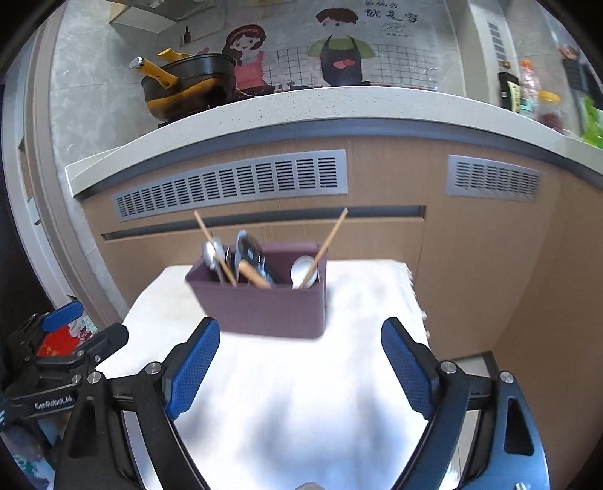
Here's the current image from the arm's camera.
Find out if the spot at (113,289) is farther than 100 cm from the camera No
Find out if the spot at (286,207) is farther than 23 cm from the camera Yes
Find out if the spot at (417,415) is farther than 43 cm from the camera No
Find out if the spot at (301,93) is farther than 16 cm from the camera Yes
Find out if the spot at (344,311) is farther than 20 cm from the camera Yes
Find out if the spot at (281,183) is farther than 17 cm from the camera Yes
What's the range from the camera to the spot at (123,363), in cm? The camera is 27.7 cm from the spot at (123,363).
